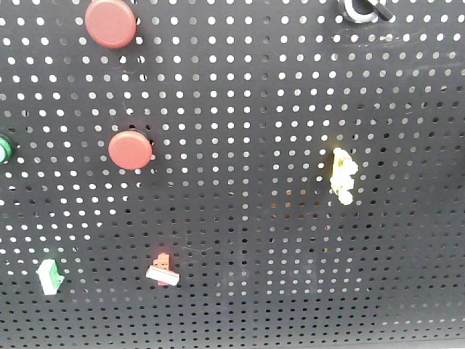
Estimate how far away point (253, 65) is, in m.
0.33
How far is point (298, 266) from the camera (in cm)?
43.3
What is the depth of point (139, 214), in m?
0.39
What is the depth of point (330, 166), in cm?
37.4
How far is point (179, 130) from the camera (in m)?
0.35
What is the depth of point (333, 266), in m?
0.43
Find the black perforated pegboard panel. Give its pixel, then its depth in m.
(243, 107), 0.342 m
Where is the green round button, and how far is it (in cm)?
(6, 147), 33.2 cm
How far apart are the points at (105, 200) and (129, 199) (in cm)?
2.5
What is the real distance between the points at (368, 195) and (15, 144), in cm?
36.6
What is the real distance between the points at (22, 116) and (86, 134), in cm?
5.7
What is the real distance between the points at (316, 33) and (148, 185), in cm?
21.8
